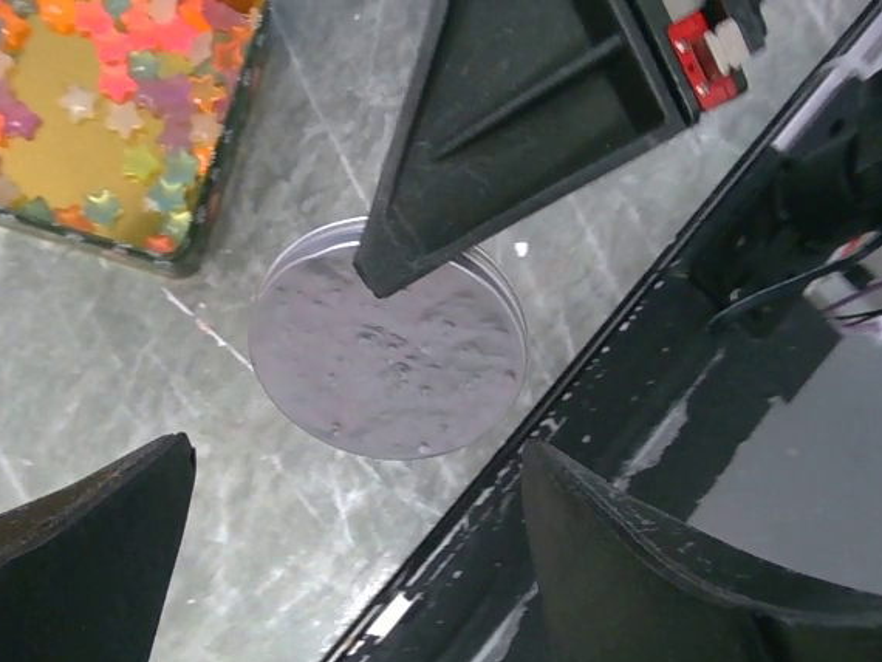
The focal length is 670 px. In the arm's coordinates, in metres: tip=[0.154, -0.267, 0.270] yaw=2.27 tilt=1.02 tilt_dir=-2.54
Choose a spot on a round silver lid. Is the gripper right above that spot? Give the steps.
Round silver lid: pixel (390, 371)
Going straight down, the gripper lands at: (302, 456)
Error right in the image ≈ 0.016 m
Error up in the image ≈ 0.025 m
Image right, in the arm's axes = (cos(yaw), sin(yaw)) = (cos(2.27), sin(2.27)) = (-0.644, 0.765)
Image up, in the arm's axes = (-sin(yaw), cos(yaw)) = (-0.765, -0.644)
Move = error right × image right + error up × image up = 0.016 × (-0.644, 0.765) + 0.025 × (-0.765, -0.644) = (-0.029, -0.004) m
Goal = tip + move = (0.154, -0.267) + (-0.029, -0.004) = (0.125, -0.271) m
Length of the move = √((-0.029)² + (-0.004)²) = 0.029 m
Lined up (within 0.02 m)? 0.029 ≥ 0.02, so no
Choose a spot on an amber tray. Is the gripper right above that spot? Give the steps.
Amber tray: pixel (53, 119)
Going straight down, the gripper lands at: (302, 456)
Error right in the image ≈ -0.152 m
Error up in the image ≈ 0.193 m
Image right, in the arm's axes = (cos(yaw), sin(yaw)) = (cos(2.27), sin(2.27)) = (-0.644, 0.765)
Image up, in the arm's axes = (-sin(yaw), cos(yaw)) = (-0.765, -0.644)
Move = error right × image right + error up × image up = -0.152 × (-0.644, 0.765) + 0.193 × (-0.765, -0.644) = (-0.050, -0.241) m
Goal = tip + move = (0.154, -0.267) + (-0.050, -0.241) = (0.104, -0.508) m
Length of the move = √((-0.050)² + (-0.241)²) = 0.246 m
Lined up (within 0.02 m)? 0.246 ≥ 0.02, so no
